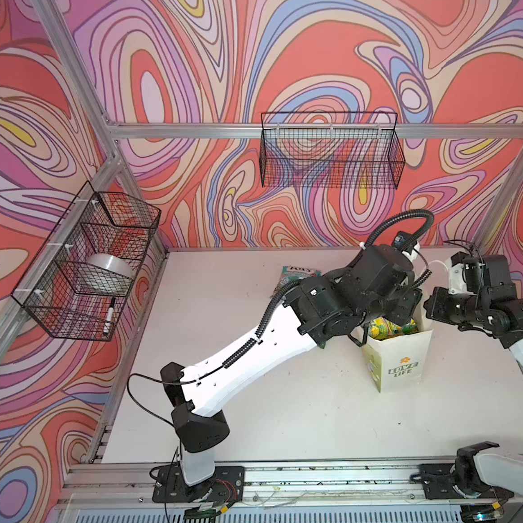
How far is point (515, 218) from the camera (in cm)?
106.3
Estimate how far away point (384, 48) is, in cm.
80.9
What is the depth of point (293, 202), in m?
1.14
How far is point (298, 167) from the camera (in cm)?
104.6
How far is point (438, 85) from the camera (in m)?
0.87
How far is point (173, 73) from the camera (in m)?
0.83
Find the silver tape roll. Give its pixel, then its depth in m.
(111, 264), 0.748 m
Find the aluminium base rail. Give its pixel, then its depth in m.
(281, 498), 0.737 m
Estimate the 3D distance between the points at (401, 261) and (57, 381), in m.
0.80
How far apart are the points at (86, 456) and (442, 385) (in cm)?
94.6
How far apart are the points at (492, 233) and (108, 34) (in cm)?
128.0
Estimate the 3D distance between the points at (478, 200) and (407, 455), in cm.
85.6
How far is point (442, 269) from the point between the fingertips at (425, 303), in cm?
10.1
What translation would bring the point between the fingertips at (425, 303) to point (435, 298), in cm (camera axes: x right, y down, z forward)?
-2.0, -1.9, -10.8
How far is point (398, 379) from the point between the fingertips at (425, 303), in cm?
20.7
